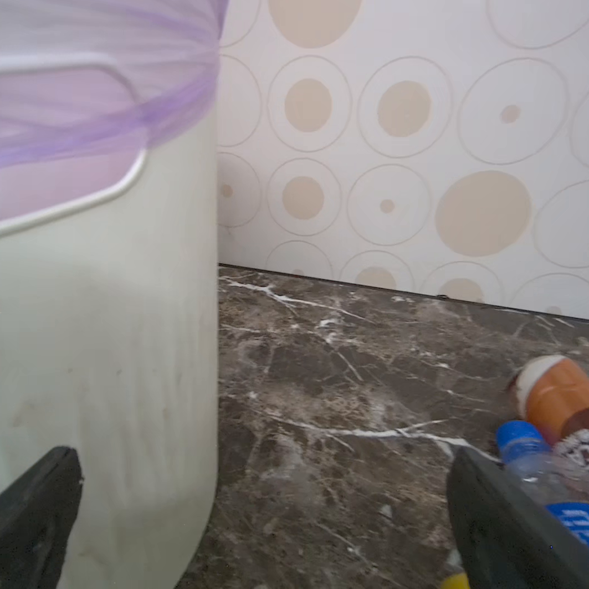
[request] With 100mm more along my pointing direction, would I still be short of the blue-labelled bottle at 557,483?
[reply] no
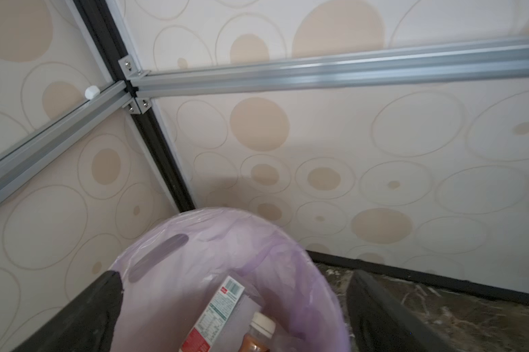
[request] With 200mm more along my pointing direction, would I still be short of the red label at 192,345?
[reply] no
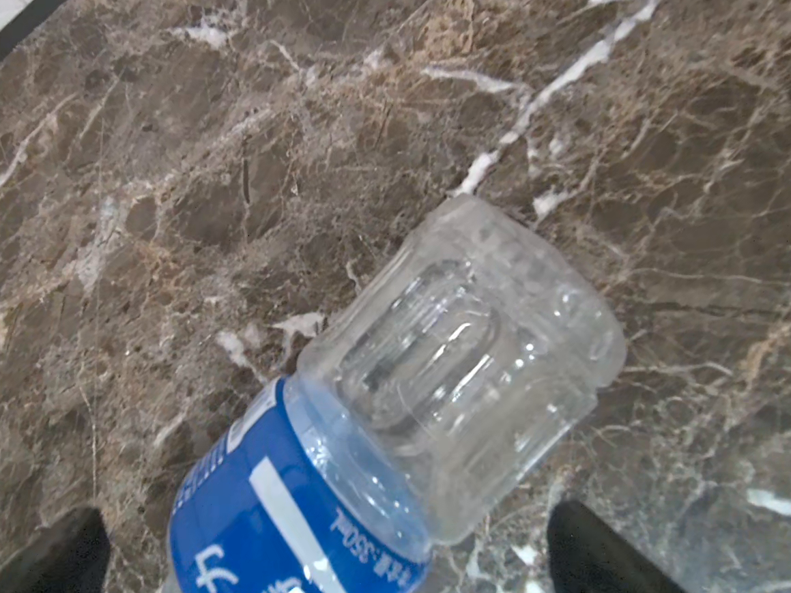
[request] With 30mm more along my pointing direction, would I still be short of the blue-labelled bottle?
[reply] no
